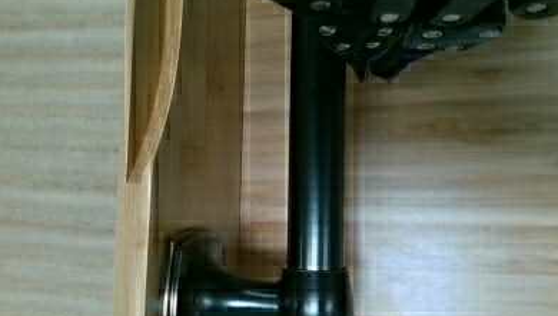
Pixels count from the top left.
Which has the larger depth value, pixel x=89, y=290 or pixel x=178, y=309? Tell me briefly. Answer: From the camera's viewpoint, the farther of pixel x=89, y=290 and pixel x=178, y=309 is pixel x=89, y=290.
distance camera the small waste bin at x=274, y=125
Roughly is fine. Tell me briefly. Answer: I don't see a small waste bin.
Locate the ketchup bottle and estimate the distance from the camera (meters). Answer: This photo doesn't show any ketchup bottle.
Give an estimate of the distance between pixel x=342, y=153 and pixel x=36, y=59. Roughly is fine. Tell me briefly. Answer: The distance separating pixel x=342, y=153 and pixel x=36, y=59 is roughly 0.21m.
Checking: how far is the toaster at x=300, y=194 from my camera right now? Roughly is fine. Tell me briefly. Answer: I don't see a toaster.
